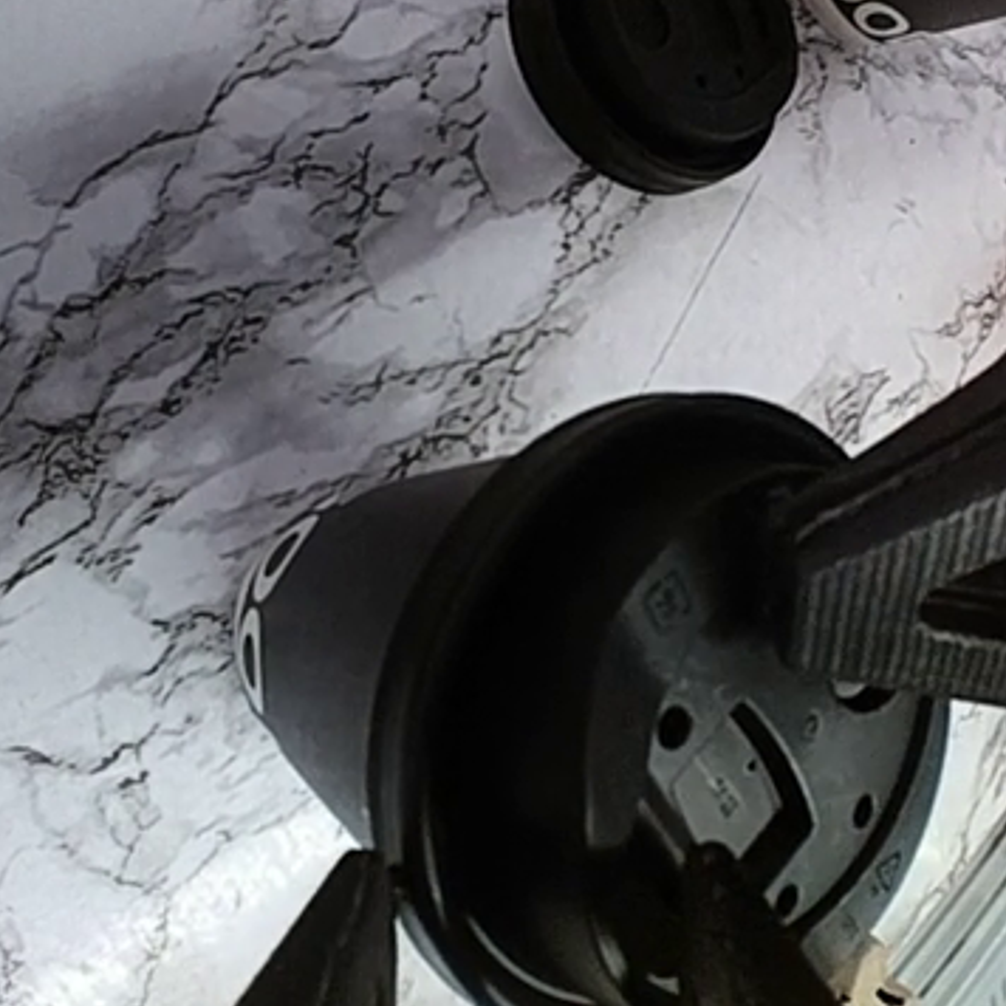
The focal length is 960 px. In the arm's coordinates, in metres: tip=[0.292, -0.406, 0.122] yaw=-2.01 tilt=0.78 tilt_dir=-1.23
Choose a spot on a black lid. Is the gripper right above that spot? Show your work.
Black lid: at (651, 18)
Going straight down, the gripper lands at: (534, 888)
Offset right in the picture ≈ 0.095 m
Offset up in the picture ≈ 0.157 m
Picture right, in the arm's axes = (cos(yaw), sin(yaw)) = (cos(-2.01), sin(-2.01)) = (-0.425, -0.905)
Picture up, in the arm's axes = (-sin(yaw), cos(yaw)) = (0.905, -0.425)
Move = offset right * picture right + offset up * picture up = 0.095 * (-0.425, -0.905) + 0.157 * (0.905, -0.425) = (0.102, -0.153) m
New position = tip + move = (0.292, -0.406) + (0.102, -0.153) = (0.394, -0.559) m
Length of the move = sqrt(0.102^2 + (-0.153)^2) = 0.184 m
Lined up (within 0.02 m)? 0.184 >= 0.02, so no
